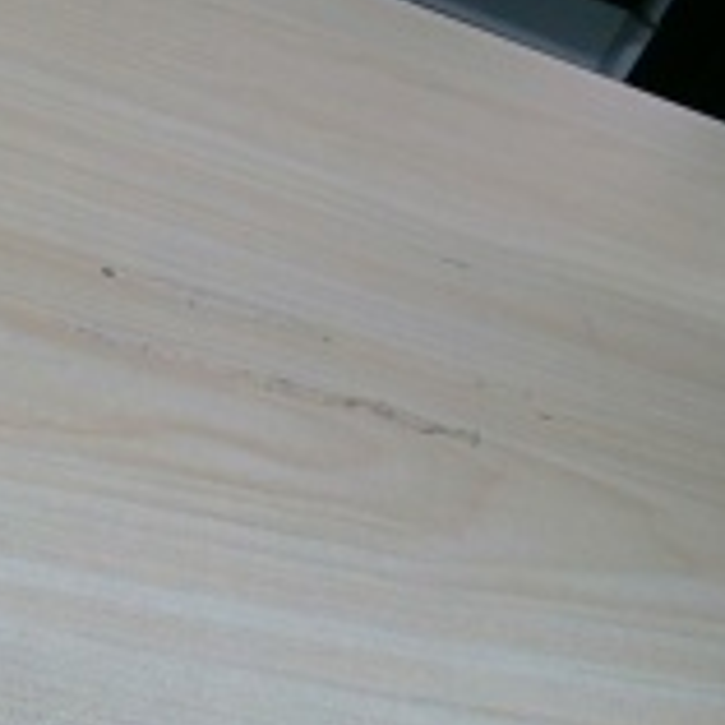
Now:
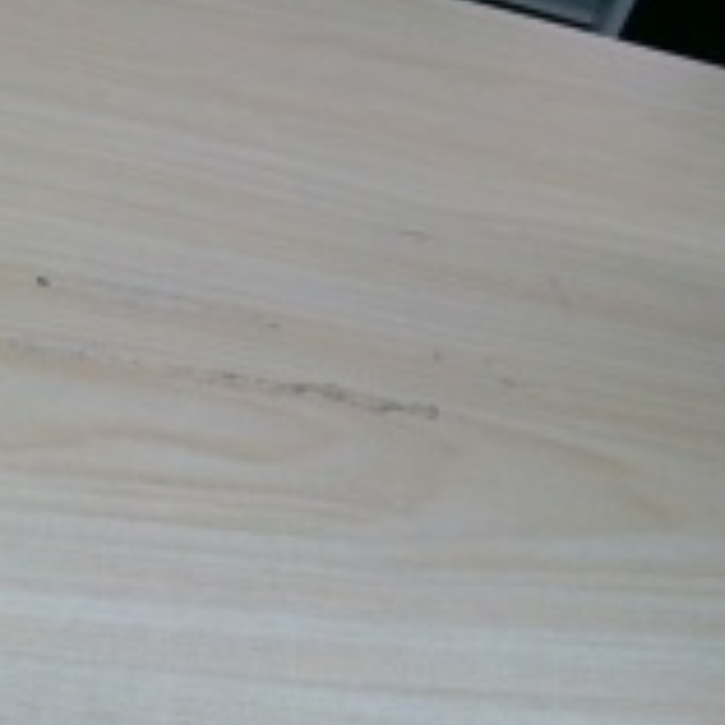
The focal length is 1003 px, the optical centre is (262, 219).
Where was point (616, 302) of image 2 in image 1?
[645, 349]
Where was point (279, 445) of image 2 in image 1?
[332, 456]
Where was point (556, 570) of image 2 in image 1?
[591, 604]
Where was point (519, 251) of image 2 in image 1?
[555, 290]
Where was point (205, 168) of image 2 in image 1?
[260, 177]
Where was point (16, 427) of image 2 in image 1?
[85, 412]
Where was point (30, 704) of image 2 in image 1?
[102, 684]
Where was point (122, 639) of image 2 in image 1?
[187, 630]
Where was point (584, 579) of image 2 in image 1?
[617, 615]
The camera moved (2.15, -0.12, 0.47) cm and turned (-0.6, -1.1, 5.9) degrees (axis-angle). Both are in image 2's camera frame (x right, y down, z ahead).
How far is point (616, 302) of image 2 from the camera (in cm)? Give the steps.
Match in image 1: (645, 349)
Lens distortion: small
With the camera's turn undone = (645, 349) rotated by (0.6, 1.1, -5.9) degrees = (678, 298)
Disparity in x = 678 − 616 = 62 px
Pixels from centre = 678 − 262 = 416 px
Depth = (focal length × move right − pixels from centre × move ahead) / disparity = (1003 × 2.15 − 416 × 0.47) / 62 = (2156.45 − 195.52) / 62 = 1960.93 / 62 = 31.6 cm
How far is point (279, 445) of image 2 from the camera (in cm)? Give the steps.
Match in image 1: (332, 456)
Lens distortion: small
With the camera's turn undone = (332, 456) rotated by (0.6, 1.1, -5.9) degrees = (375, 436)
Disparity in x = 375 − 279 = 96 px
Pixels from centre = 375 − 262 = 113 px
Depth = (focal length × move right − pixels from centre × move ahead) / disparity = (1003 × 2.15 − 113 × 0.47) / 96 = (2156.45 − 53.11) / 96 = 2103.34 / 96 = 21.9 cm
